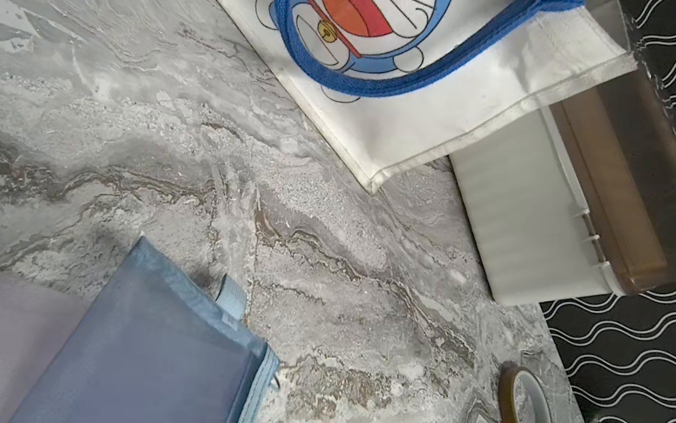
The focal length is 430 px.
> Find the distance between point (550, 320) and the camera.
About 69.2 centimetres.
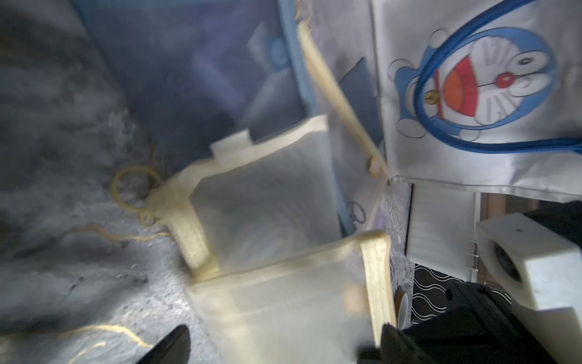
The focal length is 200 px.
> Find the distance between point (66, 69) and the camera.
About 8.0 centimetres.
